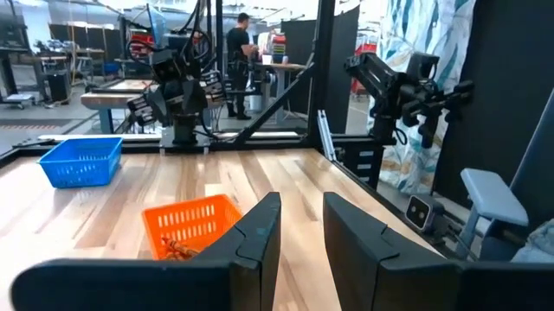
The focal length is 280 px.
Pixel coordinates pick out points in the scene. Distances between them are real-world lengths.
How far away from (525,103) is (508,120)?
13.6cm

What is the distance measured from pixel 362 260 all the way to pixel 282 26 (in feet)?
15.159

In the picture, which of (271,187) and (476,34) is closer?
(271,187)

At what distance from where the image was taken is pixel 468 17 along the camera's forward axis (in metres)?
1.823

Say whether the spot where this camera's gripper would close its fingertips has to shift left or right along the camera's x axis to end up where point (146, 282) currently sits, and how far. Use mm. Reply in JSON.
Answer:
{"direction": "left", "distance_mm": 26}

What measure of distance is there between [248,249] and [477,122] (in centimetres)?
234.5

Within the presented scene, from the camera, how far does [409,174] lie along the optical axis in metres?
2.407

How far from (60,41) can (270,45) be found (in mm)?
3269

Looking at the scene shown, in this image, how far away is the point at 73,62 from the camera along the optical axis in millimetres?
4357

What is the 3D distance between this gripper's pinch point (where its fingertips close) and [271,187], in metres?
0.464

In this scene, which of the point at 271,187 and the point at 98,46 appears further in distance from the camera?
the point at 98,46

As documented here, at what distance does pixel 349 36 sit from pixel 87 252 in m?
2.835

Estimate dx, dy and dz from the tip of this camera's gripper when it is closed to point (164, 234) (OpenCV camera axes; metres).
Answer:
(-0.160, 0.081, 0.256)

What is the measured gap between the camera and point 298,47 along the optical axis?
413.2 cm

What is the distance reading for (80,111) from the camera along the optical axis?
14.569ft

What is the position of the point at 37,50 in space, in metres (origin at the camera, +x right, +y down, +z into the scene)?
(-3.698, -1.649, 4.255)

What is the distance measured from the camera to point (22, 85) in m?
4.502

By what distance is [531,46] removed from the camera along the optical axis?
1597 millimetres

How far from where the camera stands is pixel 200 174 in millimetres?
605

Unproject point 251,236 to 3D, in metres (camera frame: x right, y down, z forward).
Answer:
(-0.007, 0.019, 0.068)

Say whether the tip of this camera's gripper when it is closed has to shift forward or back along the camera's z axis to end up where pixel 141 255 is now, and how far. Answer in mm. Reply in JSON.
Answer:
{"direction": "forward", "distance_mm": 250}

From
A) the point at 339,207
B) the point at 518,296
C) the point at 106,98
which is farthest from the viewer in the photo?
the point at 106,98

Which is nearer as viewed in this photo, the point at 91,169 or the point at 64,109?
the point at 91,169

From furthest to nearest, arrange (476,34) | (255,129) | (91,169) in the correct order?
(476,34) → (255,129) → (91,169)

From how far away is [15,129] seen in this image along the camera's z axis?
3.347 metres

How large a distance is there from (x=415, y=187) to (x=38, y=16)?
555.9cm

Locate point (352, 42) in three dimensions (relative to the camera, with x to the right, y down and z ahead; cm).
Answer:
(71.3, -111.2, 269.2)
